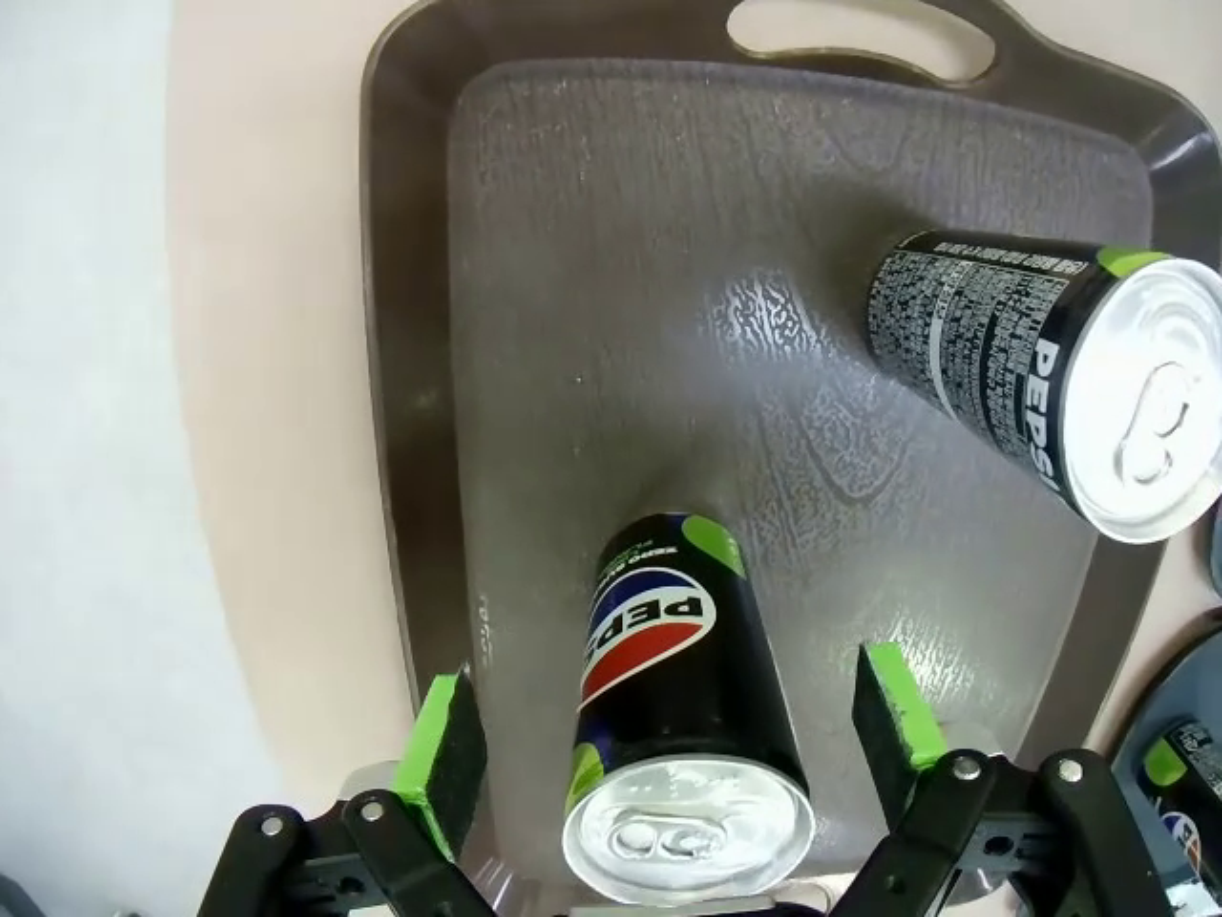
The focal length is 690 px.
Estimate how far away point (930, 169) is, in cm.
18.7
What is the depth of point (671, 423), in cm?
22.0
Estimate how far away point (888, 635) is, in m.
0.248
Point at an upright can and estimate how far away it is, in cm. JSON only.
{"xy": [674, 696], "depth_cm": 13.6}
